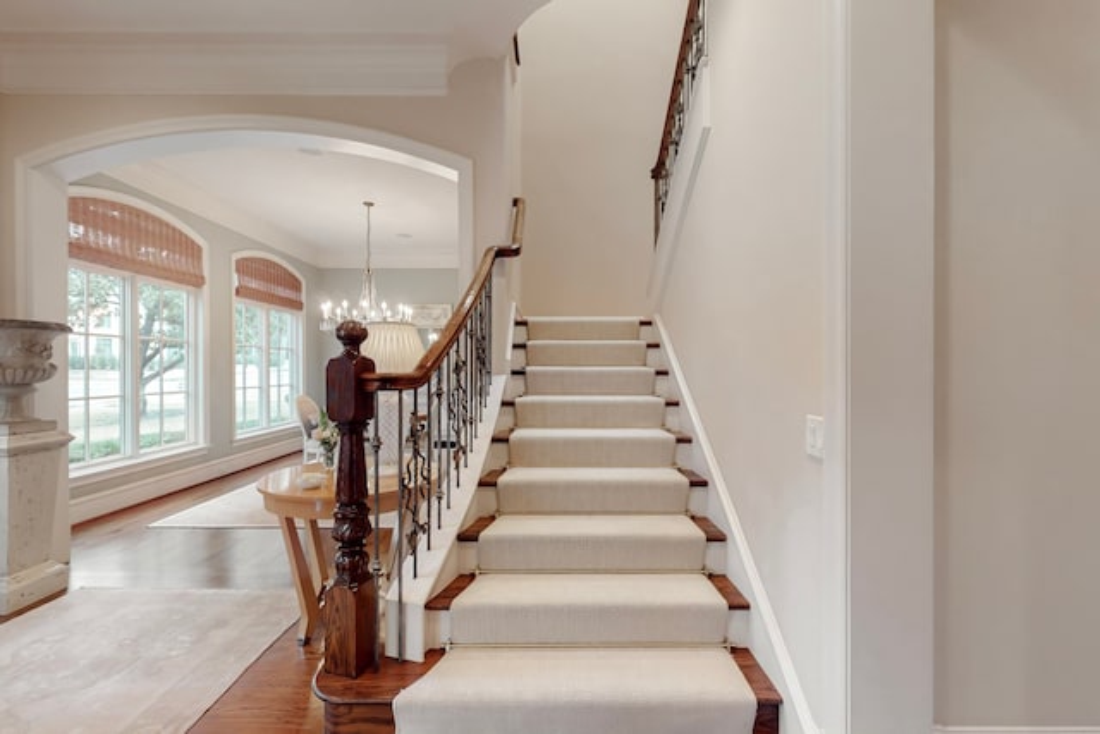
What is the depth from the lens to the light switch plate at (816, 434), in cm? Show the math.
Edge pixels: (815, 415), (815, 458)
Actual size parallel to the image plane: about 12.5 cm
Size in the image = 458 - 415 = 43 px
Focal length: about 530 px
Distance from the camera = focal length * actual size / size in the image = 530 * 12.5 / 43 = 154.1 cm
